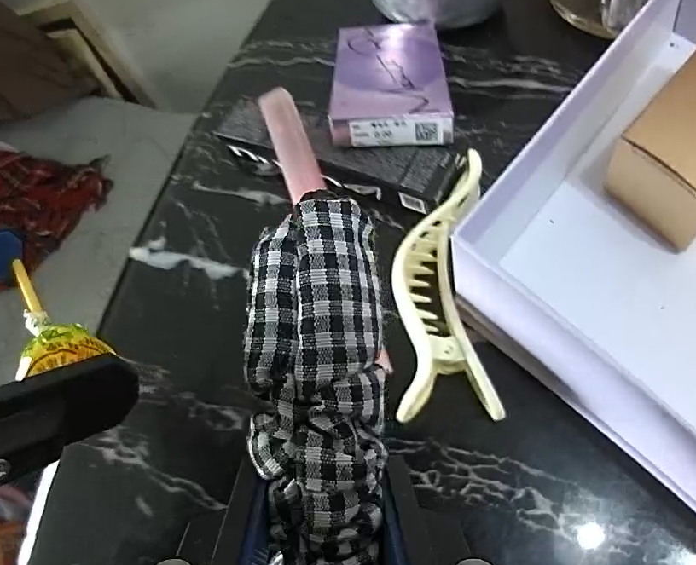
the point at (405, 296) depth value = 18.5 cm
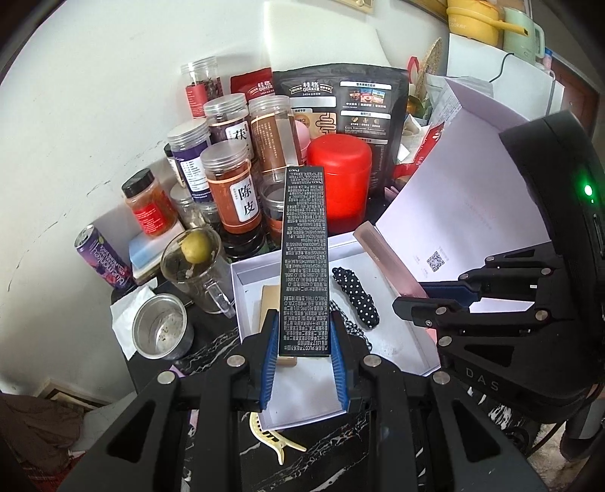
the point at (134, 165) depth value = 29.7 cm
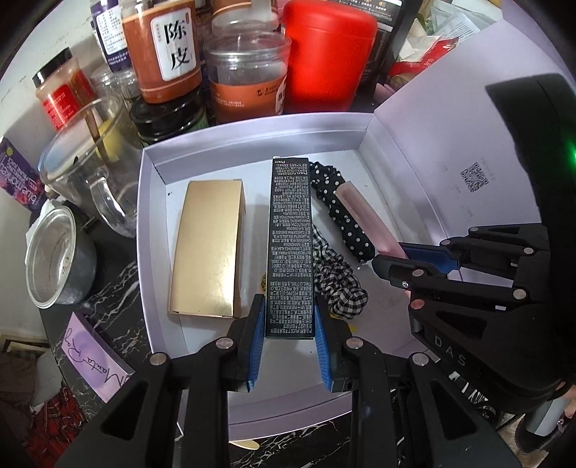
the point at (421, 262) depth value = 11.5 cm
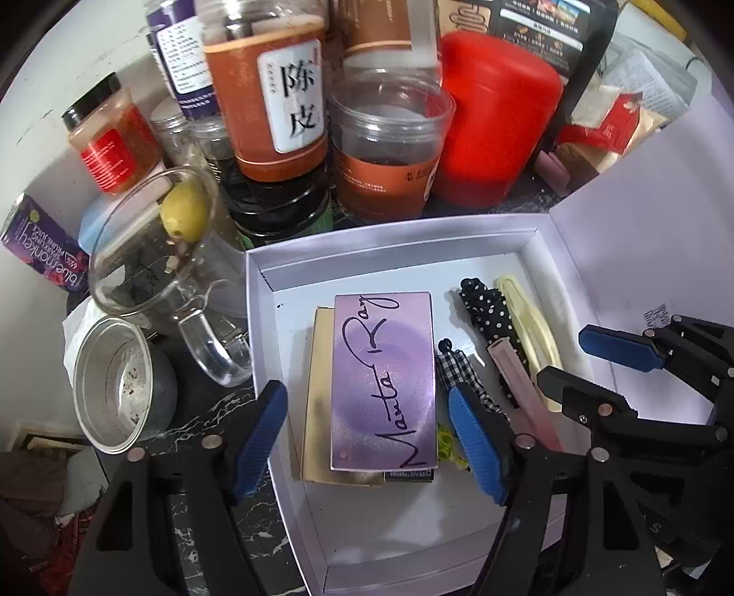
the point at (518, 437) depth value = 7.2 cm
